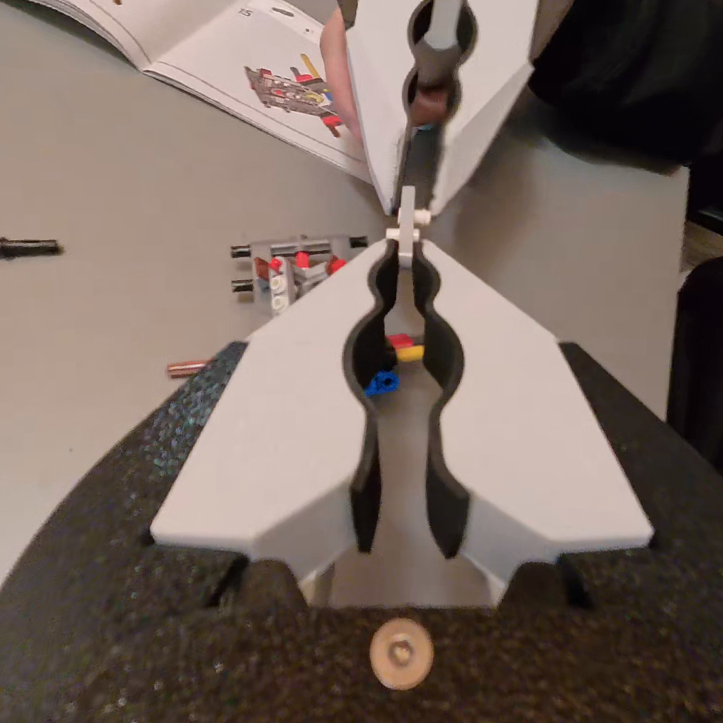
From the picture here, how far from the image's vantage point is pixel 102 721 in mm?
52

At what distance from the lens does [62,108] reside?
0.24 meters

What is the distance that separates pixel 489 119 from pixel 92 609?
0.16 metres

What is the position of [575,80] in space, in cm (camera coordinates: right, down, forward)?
(12.8, -16.7, 27.7)

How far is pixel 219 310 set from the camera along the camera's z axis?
20.8 centimetres

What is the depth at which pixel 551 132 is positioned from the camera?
312 millimetres

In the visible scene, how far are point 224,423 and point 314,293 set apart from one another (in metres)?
0.04

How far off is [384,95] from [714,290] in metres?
0.26

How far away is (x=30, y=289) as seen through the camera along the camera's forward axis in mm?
197

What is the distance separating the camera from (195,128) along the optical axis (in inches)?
9.73

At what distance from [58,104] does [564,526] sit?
274 mm

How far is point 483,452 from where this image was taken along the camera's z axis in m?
0.08

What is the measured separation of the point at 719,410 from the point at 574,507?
0.23m

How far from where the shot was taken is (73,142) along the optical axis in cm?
22.8

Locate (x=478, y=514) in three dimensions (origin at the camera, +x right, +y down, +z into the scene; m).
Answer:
(0.016, 0.020, 0.070)

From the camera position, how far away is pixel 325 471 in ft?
0.25

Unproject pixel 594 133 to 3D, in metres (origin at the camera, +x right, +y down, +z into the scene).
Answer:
(0.158, -0.154, 0.317)
